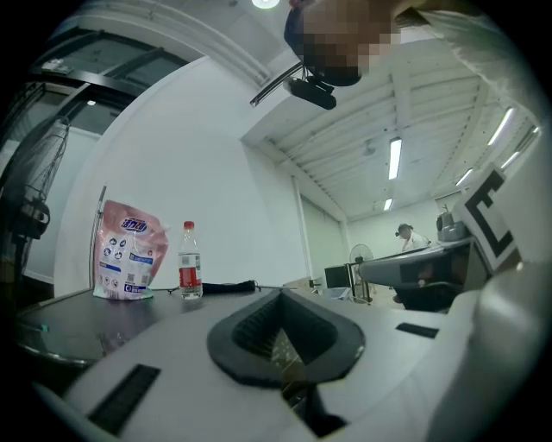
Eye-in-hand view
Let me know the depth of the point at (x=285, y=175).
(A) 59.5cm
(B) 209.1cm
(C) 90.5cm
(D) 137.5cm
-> B
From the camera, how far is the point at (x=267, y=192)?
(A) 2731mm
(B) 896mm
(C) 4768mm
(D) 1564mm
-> D
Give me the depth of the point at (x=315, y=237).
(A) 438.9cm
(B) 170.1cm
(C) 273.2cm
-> C
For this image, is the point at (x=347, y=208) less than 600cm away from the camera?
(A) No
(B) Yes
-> B
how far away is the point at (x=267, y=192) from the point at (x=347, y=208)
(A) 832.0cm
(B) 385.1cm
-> B
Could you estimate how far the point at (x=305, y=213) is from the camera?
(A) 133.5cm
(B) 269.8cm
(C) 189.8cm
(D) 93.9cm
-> B
